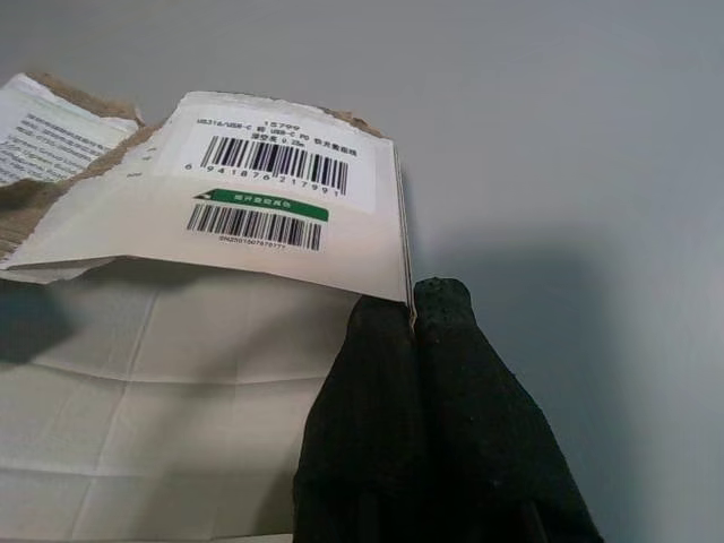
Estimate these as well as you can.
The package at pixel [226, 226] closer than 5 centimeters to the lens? No
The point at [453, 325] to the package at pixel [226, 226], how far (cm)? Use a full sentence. The straight-line distance between the point at [453, 325] and the package at pixel [226, 226] is 4.7 centimeters.
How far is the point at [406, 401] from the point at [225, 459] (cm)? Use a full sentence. The straight-line distance between the point at [406, 401] and the point at [225, 459] is 5.4 centimeters.
